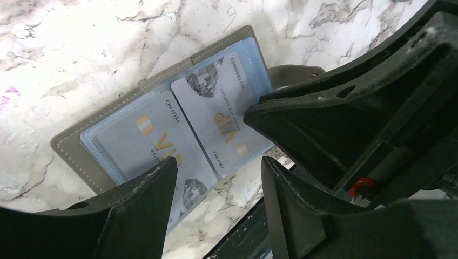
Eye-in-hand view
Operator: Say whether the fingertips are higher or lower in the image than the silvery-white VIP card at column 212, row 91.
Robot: Lower.
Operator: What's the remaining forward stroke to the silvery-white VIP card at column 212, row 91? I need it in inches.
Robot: Approx. 2.1 inches.
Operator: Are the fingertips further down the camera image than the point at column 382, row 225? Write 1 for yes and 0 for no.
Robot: 0.
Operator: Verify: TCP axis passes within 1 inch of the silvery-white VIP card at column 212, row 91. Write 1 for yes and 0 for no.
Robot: 1
